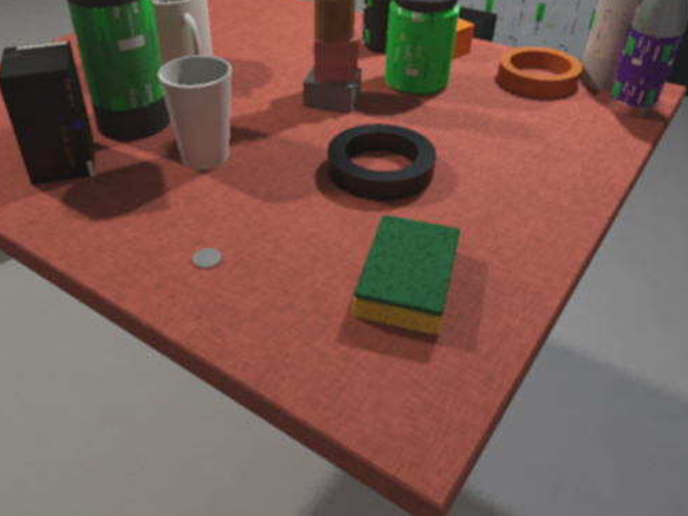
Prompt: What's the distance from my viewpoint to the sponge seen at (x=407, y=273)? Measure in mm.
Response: It's about 526 millimeters away.

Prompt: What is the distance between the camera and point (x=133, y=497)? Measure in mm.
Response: Approximately 1343 millimeters.

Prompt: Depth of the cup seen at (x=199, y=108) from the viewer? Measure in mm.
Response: 622 millimeters or so.

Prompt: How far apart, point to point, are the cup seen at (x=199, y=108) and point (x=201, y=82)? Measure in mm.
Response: It comes to 65 millimeters.

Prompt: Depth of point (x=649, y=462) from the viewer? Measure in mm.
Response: 1478 millimeters.

